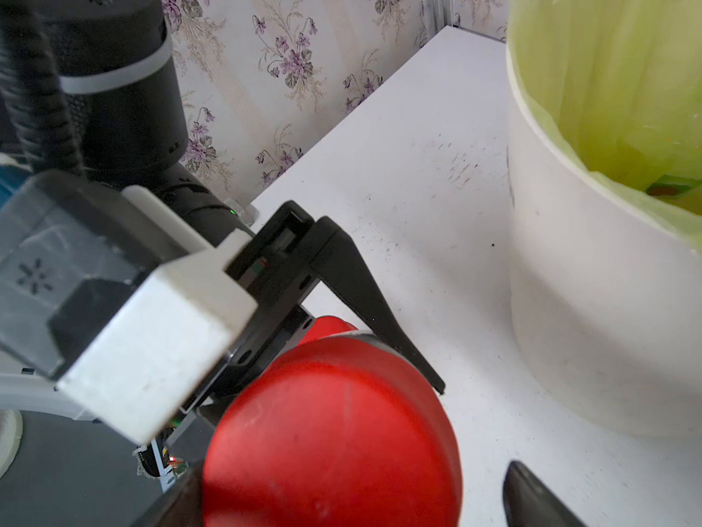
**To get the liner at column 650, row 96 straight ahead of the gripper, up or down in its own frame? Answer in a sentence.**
In gripper coordinates, the vertical direction toward the liner at column 650, row 96 is up.

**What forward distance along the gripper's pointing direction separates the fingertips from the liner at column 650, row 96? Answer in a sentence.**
Measured along the approach axis, the fingertips are short of the liner at column 650, row 96 by 22.5 cm.

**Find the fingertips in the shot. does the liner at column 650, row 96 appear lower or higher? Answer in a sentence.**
In the shot, the liner at column 650, row 96 appears higher than the fingertips.

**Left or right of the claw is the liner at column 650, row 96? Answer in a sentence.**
With respect to the fingers, the liner at column 650, row 96 is located on the right.

